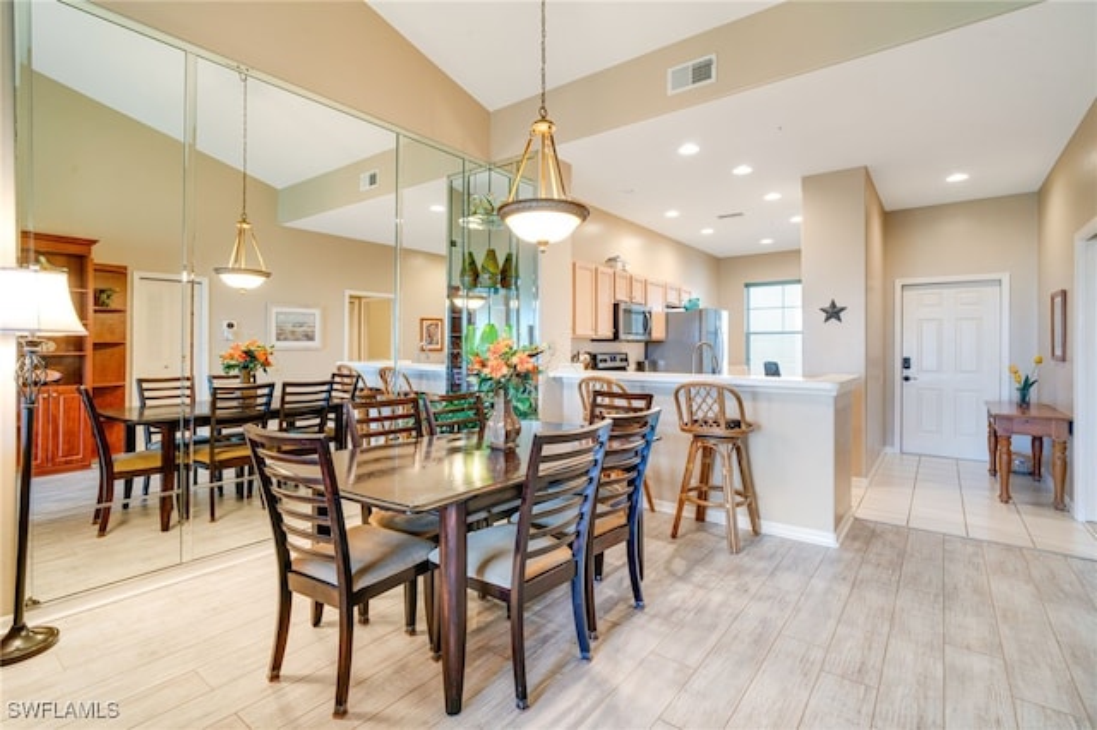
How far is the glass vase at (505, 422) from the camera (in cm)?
253.1
